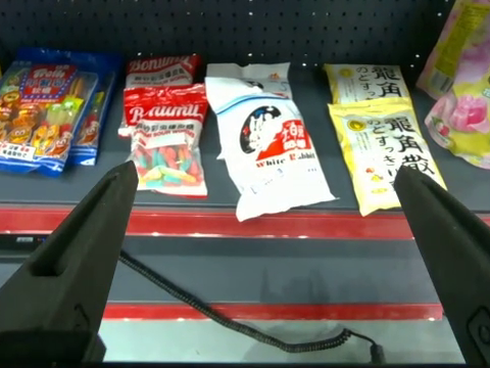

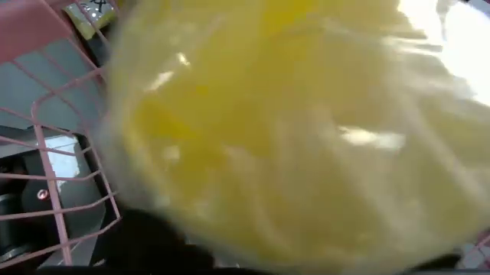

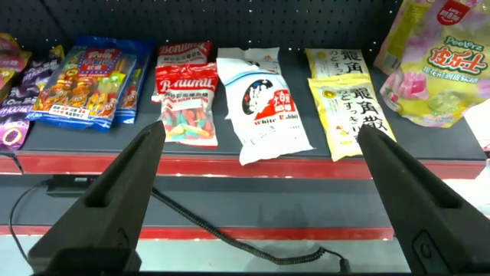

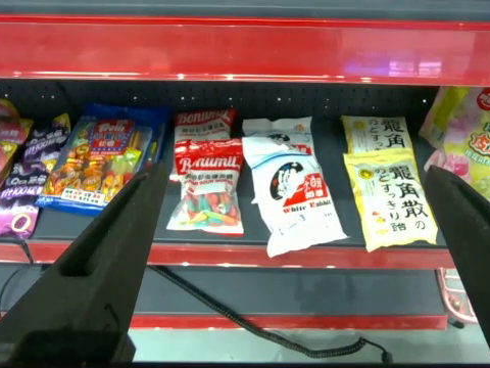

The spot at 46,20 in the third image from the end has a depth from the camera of 16.8 cm.
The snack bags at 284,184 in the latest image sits 55.7 cm from the camera.
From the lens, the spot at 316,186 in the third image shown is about 81.2 cm away.
